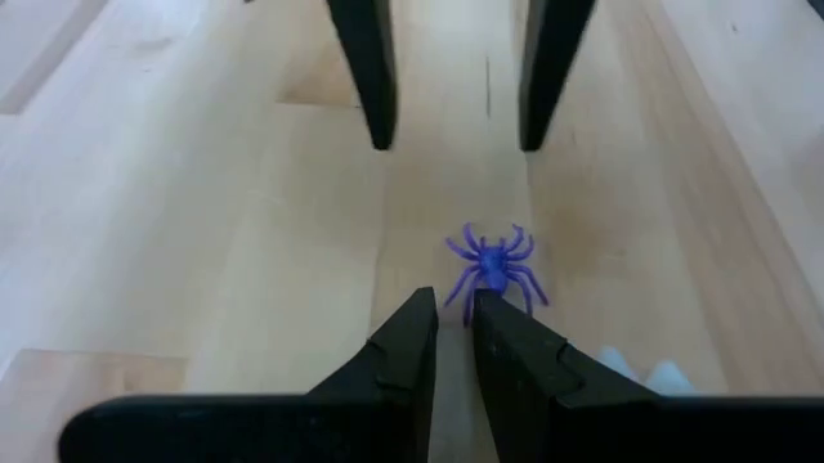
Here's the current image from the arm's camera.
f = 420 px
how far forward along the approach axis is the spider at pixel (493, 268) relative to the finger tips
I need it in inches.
0.4 in from the fingertips.

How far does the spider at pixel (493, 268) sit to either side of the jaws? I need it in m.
I'd say 0.012 m right.

